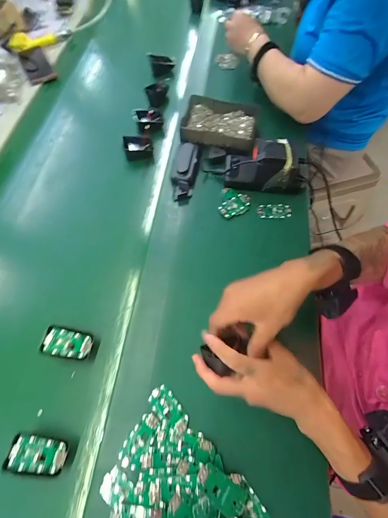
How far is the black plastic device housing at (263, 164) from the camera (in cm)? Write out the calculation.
Opposite edges: (225, 162), (308, 169)
Actual size ~ 16.4 cm
Size in the image = sqrt((308 - 225)**2 + (169 - 162)**2) = 83 px
Focal length ~ 260 px
Distance from the camera = focal length * actual size / size in the image = 260 * 16.4 / 83 = 51.4 cm
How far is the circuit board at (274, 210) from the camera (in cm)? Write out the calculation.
Opposite edges: (256, 211), (292, 211)
Actual size ~ 6.9 cm
Size in the image = 292 - 256 = 36 px
Distance from the camera = focal length * actual size / size in the image = 260 * 6.9 / 36 = 49.8 cm
